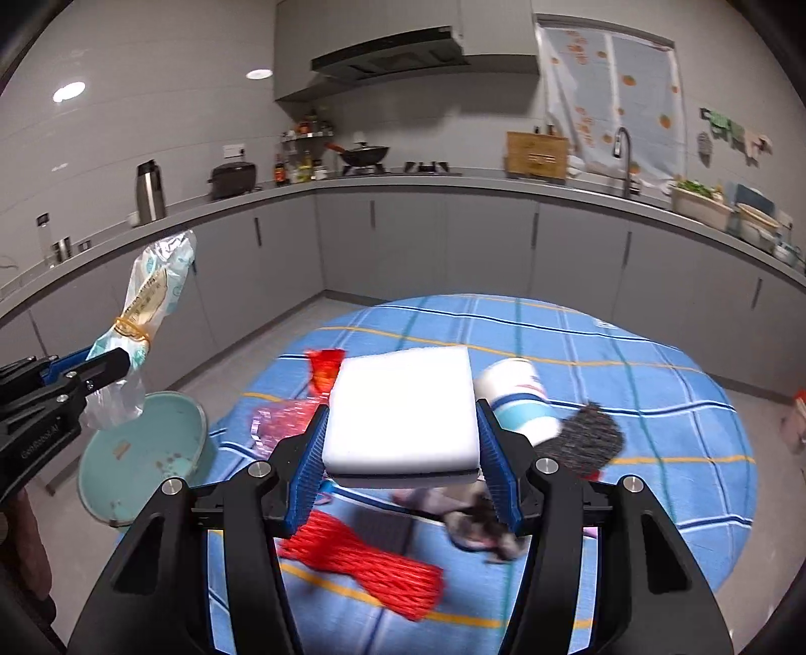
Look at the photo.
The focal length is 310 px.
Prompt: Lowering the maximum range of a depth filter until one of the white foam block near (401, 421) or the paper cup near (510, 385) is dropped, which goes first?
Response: The paper cup

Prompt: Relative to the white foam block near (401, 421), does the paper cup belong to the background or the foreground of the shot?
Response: The background

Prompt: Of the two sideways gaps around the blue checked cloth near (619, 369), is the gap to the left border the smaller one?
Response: No

